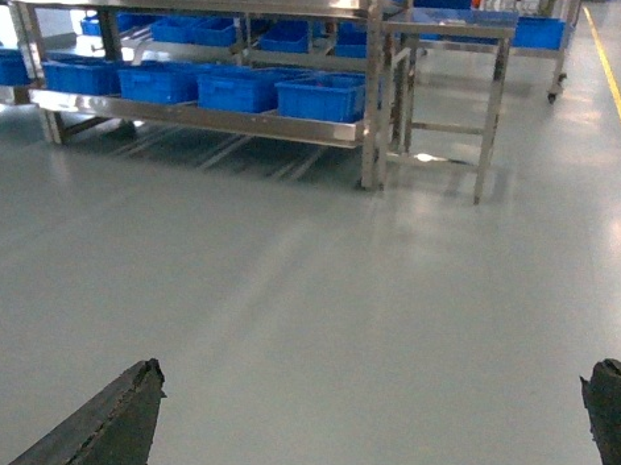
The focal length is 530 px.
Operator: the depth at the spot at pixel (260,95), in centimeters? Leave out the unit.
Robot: 259.8
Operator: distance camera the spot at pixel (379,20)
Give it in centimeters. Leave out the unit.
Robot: 224.0
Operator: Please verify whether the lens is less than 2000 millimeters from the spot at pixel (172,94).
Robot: no
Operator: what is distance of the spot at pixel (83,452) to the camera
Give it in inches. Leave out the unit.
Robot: 2.9
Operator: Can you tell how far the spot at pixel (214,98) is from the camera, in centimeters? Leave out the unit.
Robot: 262.0
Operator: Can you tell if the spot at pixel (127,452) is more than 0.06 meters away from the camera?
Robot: yes
